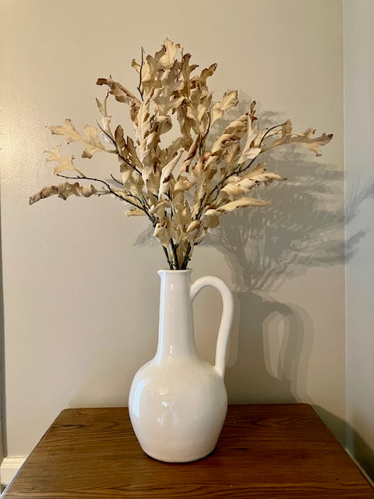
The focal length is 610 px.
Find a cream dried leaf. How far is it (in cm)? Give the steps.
Pixel: (65, 191)
Endpoints: (29, 197), (107, 191)
Apparent size = sqrt((107 - 29)**2 + (197 - 191)**2) = 78 px
True size ~ 12.4 cm
Distance from the camera = focal length * true size / apparent size = 610 * 12.4 / 78 = 97.0 cm
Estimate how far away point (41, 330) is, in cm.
123.5
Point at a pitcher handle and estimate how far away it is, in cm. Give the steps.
Pixel: (224, 319)
Endpoints: (211, 275), (223, 376)
Apparent size = sqrt((223 - 211)**2 + (376 - 275)**2) = 102 px
True size ~ 16.9 cm
Distance from the camera = focal length * true size / apparent size = 610 * 16.9 / 102 = 101.1 cm
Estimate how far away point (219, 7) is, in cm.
122.4
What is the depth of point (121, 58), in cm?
122.6
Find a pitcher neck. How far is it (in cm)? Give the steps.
Pixel: (175, 315)
Endpoints: (175, 270), (175, 355)
Apparent size = 355 - 270 = 85 px
True size ~ 13.8 cm
Distance from the camera = focal length * true size / apparent size = 610 * 13.8 / 85 = 99.0 cm
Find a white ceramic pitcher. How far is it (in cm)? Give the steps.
Pixel: (181, 377)
Endpoints: (172, 461), (191, 271)
Apparent size = sqrt((191 - 172)**2 + (461 - 271)**2) = 191 px
True size ~ 30.4 cm
Distance from the camera = focal length * true size / apparent size = 610 * 30.4 / 191 = 97.1 cm
